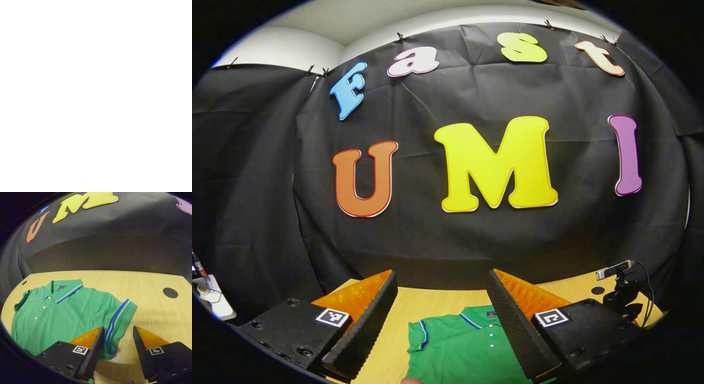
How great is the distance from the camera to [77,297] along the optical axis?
0.803 feet

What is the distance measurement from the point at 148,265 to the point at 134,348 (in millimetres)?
319

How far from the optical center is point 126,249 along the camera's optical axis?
0.857ft

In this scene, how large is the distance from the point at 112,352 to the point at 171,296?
222mm

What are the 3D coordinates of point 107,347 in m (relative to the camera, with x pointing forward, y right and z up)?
(0.109, 0.010, -0.112)

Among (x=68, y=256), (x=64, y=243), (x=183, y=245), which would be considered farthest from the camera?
(x=68, y=256)

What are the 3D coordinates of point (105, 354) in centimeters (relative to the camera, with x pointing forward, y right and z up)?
(10.0, 0.5, -12.3)

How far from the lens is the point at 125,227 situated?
196 millimetres

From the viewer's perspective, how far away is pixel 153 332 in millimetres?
111

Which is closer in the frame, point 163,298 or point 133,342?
point 133,342

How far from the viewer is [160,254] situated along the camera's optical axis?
21.9 cm

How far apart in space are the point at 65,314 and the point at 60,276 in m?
0.265

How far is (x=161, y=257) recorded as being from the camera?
22.7 centimetres

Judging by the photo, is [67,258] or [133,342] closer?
[133,342]

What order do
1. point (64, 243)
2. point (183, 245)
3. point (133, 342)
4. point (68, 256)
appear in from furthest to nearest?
1. point (68, 256)
2. point (64, 243)
3. point (183, 245)
4. point (133, 342)

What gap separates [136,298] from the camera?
0.649ft

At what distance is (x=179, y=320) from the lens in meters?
0.105

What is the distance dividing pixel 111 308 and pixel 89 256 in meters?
0.255

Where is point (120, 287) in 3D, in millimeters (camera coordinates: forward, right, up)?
(246, 74, 2)

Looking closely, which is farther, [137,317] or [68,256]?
[68,256]

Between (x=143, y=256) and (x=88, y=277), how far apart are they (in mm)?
229

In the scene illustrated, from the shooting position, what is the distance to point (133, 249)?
252mm

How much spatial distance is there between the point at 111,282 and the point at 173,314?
0.212m
